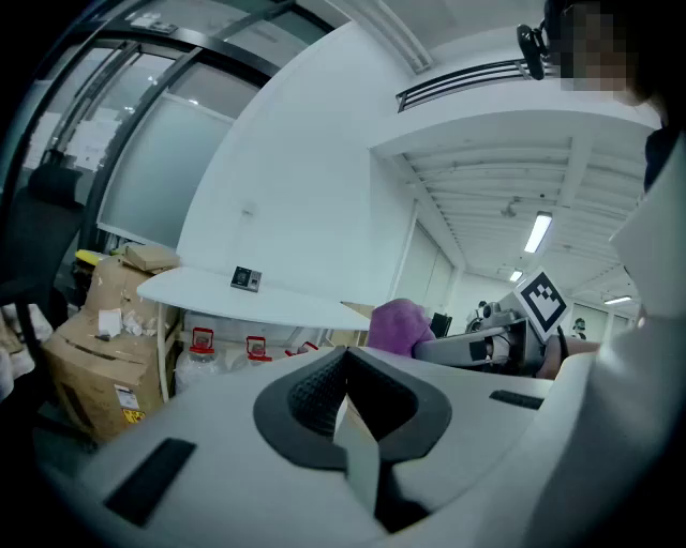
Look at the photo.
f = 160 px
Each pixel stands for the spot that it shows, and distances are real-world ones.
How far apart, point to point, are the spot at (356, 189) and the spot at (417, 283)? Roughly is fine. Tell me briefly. Straight line: 2.6 m.
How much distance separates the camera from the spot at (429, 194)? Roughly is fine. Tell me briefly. Maybe 2.4 m.
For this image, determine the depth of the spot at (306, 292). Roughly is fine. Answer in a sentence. Its depth is about 1.4 m.
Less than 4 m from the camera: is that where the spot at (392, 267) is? Yes
